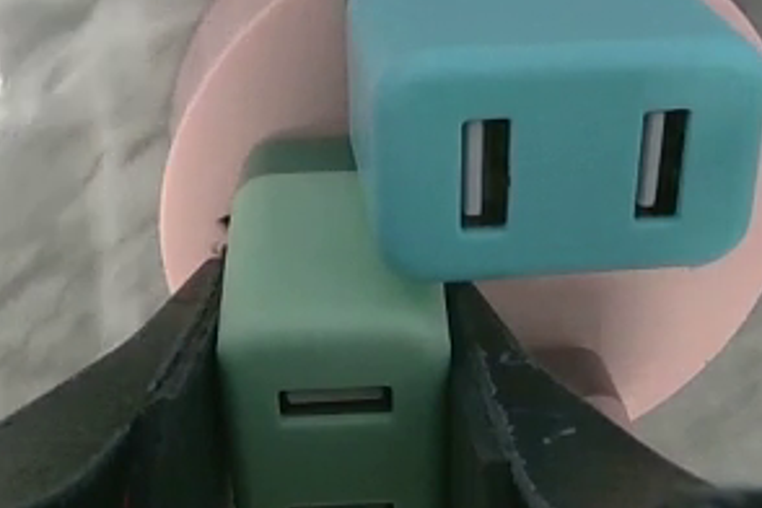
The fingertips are 4 cm off the table.
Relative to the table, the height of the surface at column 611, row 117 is 8 cm.
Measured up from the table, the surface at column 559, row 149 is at 8 cm.
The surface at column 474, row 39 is 7 cm above the table.
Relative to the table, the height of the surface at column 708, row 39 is 8 cm.
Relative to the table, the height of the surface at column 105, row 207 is 0 cm.
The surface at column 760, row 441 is 0 cm above the table.
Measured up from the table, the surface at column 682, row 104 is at 8 cm.
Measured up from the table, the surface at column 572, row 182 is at 8 cm.
